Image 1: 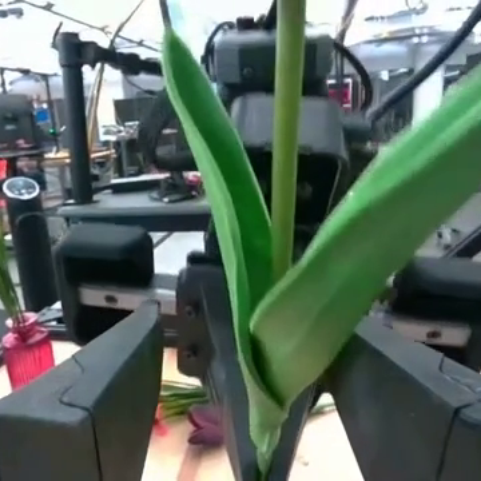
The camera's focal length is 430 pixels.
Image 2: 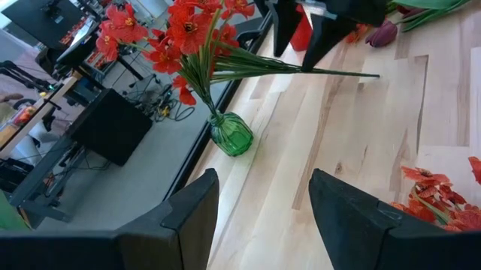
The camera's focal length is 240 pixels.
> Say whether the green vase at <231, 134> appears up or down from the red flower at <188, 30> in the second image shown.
down
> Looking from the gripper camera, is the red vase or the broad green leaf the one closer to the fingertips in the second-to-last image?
the broad green leaf
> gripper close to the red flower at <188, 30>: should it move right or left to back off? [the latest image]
right
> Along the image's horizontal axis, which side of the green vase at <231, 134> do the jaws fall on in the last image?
right
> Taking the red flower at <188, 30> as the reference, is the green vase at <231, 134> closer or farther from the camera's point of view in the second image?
farther
